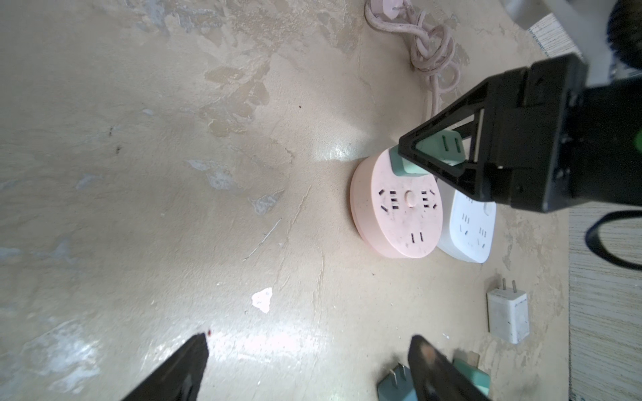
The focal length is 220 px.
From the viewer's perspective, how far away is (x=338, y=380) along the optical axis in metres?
0.205

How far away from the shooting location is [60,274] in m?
0.124

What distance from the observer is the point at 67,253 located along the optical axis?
0.413ft

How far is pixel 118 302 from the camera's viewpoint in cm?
13.5

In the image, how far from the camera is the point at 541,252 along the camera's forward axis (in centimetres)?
44.8

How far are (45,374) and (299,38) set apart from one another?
27.3 cm

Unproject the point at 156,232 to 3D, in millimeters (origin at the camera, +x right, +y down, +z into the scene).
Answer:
(-99, 24, 146)

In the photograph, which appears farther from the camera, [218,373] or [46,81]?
[218,373]

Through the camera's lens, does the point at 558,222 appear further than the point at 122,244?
Yes

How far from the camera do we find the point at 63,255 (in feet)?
0.409

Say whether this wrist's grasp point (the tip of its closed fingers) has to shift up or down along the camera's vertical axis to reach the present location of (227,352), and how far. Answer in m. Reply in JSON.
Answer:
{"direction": "down", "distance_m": 0.056}

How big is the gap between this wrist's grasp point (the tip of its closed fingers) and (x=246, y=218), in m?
0.098

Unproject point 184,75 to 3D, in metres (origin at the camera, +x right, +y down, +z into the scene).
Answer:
(-0.087, -0.078, 0.159)

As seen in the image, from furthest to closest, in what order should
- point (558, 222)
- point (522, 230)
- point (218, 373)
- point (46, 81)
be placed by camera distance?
1. point (558, 222)
2. point (522, 230)
3. point (218, 373)
4. point (46, 81)

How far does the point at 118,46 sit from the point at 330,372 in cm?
28.2

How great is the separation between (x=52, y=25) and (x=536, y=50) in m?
0.769

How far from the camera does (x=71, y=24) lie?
132mm

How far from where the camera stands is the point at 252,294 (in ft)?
0.566

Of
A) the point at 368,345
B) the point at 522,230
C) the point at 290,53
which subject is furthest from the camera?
the point at 522,230

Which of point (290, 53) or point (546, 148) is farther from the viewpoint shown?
point (290, 53)

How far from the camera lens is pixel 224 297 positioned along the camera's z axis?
0.163m

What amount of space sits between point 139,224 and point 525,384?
0.605 metres

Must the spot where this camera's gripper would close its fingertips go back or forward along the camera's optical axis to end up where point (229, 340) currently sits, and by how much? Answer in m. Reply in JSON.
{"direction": "forward", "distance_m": 0.069}

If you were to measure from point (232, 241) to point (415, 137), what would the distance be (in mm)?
160

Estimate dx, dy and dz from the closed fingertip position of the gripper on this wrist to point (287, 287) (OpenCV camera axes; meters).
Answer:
(-0.016, 0.022, 0.092)

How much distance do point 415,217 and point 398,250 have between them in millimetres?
39

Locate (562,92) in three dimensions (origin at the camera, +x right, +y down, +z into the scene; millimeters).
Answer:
(109, -40, 96)
